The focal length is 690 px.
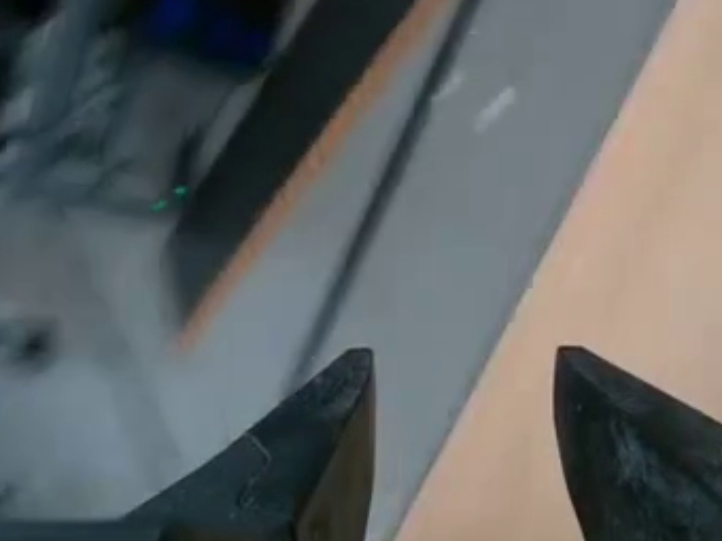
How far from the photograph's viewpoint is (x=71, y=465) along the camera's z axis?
2837 mm

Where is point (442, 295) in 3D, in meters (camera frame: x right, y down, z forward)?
(0.180, 0.055, 1.497)

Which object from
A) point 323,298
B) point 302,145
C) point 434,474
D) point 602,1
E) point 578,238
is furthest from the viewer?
point 302,145

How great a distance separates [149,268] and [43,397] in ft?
3.492

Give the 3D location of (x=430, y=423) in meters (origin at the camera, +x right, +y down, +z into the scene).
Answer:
(0.148, 0.324, 1.456)

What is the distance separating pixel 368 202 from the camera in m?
1.744

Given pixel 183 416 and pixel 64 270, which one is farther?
pixel 64 270

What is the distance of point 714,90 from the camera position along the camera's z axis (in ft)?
0.549

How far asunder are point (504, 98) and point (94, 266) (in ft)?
7.189

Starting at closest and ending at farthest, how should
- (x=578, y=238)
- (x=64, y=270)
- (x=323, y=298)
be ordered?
(x=578, y=238)
(x=323, y=298)
(x=64, y=270)

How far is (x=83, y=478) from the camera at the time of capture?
106.49 inches

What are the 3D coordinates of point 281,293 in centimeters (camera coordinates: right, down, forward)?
(-22.1, 6.6, 196.2)

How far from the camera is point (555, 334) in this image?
190 mm

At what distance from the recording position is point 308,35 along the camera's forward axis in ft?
6.965

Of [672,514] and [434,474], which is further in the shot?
[434,474]

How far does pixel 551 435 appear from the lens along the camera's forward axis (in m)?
0.186

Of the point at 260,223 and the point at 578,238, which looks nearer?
the point at 578,238

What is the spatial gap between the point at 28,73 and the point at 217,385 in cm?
145.0

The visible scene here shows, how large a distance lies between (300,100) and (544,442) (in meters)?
1.992

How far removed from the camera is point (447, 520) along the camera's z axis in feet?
0.686

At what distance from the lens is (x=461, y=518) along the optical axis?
205 millimetres

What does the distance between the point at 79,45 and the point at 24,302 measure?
5.901ft

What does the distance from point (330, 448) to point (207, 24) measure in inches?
91.28
